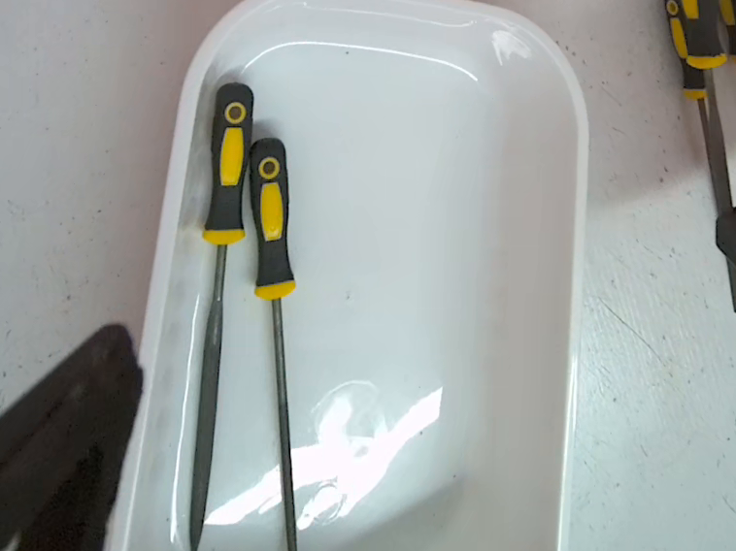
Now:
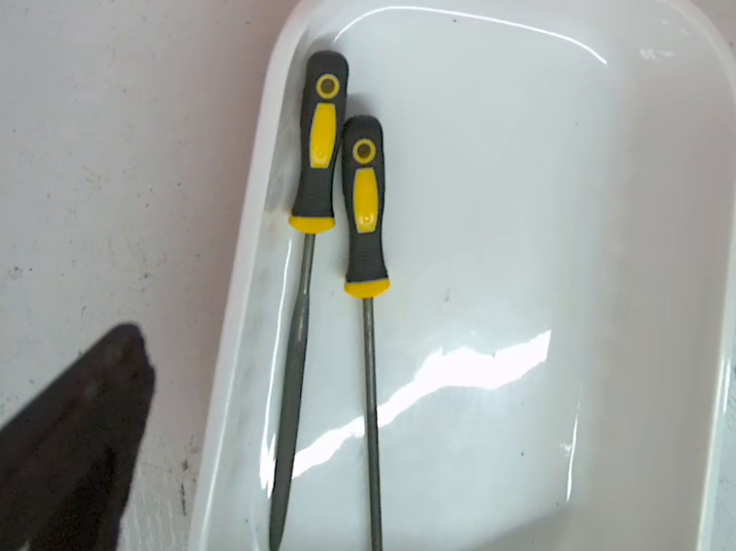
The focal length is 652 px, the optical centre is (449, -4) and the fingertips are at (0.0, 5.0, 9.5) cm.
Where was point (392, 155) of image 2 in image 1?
[294, 170]
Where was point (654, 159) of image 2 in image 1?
[522, 162]
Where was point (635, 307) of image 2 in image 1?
[511, 292]
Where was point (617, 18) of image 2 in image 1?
[486, 44]
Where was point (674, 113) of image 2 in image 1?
[533, 124]
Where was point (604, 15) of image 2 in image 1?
[475, 42]
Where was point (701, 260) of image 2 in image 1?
[556, 246]
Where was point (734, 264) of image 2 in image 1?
[578, 248]
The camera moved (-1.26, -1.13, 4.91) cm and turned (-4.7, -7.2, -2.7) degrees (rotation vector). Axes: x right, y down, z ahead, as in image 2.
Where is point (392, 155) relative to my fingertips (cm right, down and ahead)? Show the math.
Same point in image 1: (294, 170)
Lens distortion: small
Without the rotation = (294, 170) rotated by (4.7, 7.2, 2.7) degrees = (374, 105)
Parallax in y = 105 - 155 = -50 px
Pixels from centre = 105 - (-4) = 109 px
Depth = (focal length * move down - pixels from centre * move ahead) / parallax = (652 * (-1.13) - 109 * 4.91) / (-50) = (-736.76 - 535.19) / (-50) = -1271.95 / (-50) = 25.4 cm
Right of the camera ~ -2.2 cm
Down from the camera ~ 5.8 cm
Offset = (right, down, depth) - fingertips = (-2.2, 5.8, 25.4) - (0.0, 5.0, 9.5) = (-2.2, 0.8, 15.9) cm
Between the fingers? no
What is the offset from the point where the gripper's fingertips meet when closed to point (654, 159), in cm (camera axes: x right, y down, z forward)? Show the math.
Same point in image 1: (522, 162)
Lens distortion: small
Without the rotation = (522, 162) rotated by (4.7, 7.2, 2.7) degrees = (598, 114)
Parallax in x = 598 - 654 = -56 px
Pixels from centre = 598 - 449 = 149 px
Depth = (focal length * move right - pixels from centre * move ahead) / parallax = (652 * (-1.26) - 149 * 4.91) / (-56) = (-821.52 - 731.59) / (-56) = -1553.11 / (-56) = 27.7 cm
Right of the camera ~ 8.7 cm
Down from the camera ~ 6.5 cm
Offset = (right, down, depth) - fingertips = (8.7, 6.5, 27.7) - (0.0, 5.0, 9.5) = (8.7, 1.5, 18.2) cm
Between the fingers? no
